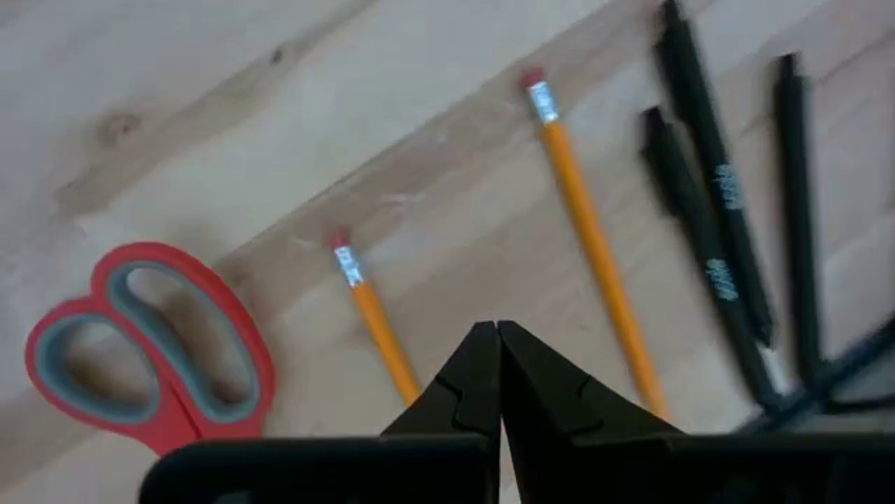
In top-left-origin pixel coordinates, is the y of the pens at (713, 210) minus the y of the scissors at (147, 352) positive or negative? -> Negative
If the scissors at (147, 352) is the target, is a rightward correction in the camera view the wrong move? -> Yes
Suppose a hand presses on the camera-view left side of the pens at (713, 210) and shoves it sideways; will the pens at (713, 210) go toward the gripper or away from the gripper? -> Away from the gripper
If rows were numbered upward starting from the bottom edge, which of the scissors at (147, 352) or the pens at (713, 210) would be in a lower-numbered row? -> The scissors
Would the scissors at (147, 352) have to shift right in the image to move horizontally toward the pens at (713, 210)? -> Yes
